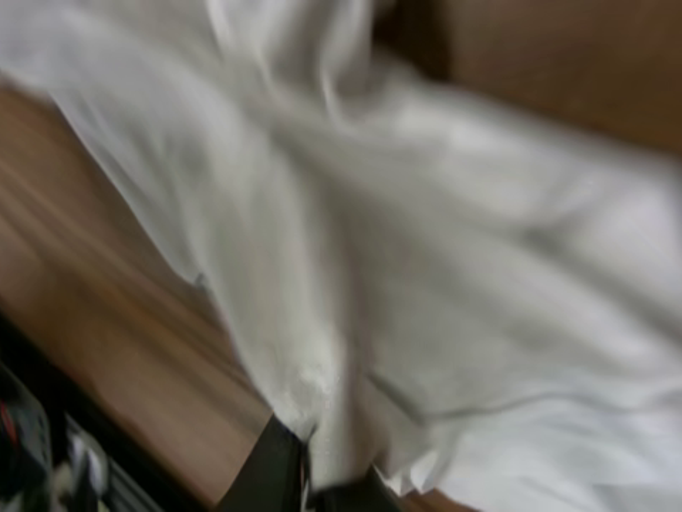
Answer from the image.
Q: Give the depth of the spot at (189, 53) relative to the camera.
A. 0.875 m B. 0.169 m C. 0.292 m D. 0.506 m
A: B
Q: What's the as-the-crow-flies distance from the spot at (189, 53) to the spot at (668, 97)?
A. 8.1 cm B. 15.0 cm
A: B
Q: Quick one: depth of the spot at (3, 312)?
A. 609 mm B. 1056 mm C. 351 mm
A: C
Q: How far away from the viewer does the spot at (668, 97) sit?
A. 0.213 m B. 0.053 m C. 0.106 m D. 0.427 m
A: C
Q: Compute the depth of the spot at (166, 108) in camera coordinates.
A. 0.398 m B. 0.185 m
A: B
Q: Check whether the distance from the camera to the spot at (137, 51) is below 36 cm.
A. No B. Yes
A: B
